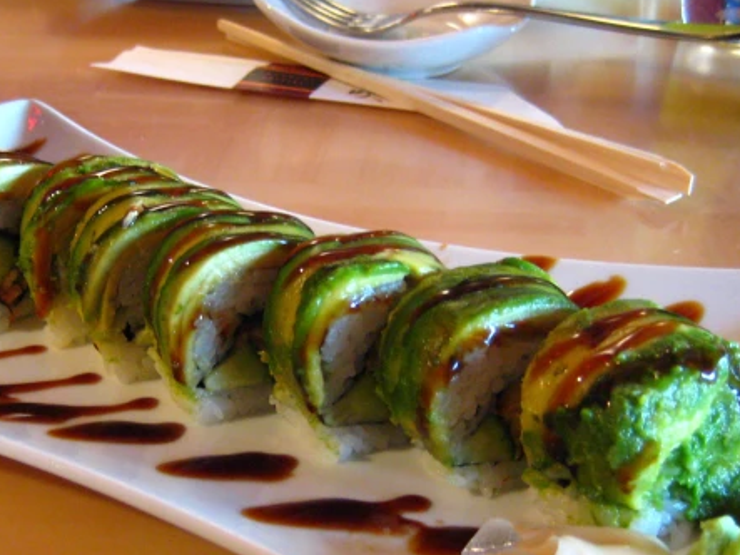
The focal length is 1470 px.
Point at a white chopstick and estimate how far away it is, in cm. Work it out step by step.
Location: (500, 127)
Endpoints: (219, 27), (687, 191)
Span in the image = √((687 − 219)² + (191 − 27)²) = 496 px
Real span ≈ 14.5 cm
Depth = focal length × real span ÷ span in the image = 1470 × 14.5 ÷ 496 = 43.0 cm
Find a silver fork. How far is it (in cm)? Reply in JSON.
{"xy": [390, 22], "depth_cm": 49.0}
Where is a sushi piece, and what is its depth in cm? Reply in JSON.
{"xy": [648, 420], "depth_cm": 28.2}
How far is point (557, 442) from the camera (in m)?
0.292
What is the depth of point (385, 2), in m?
0.522
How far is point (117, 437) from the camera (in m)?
0.334
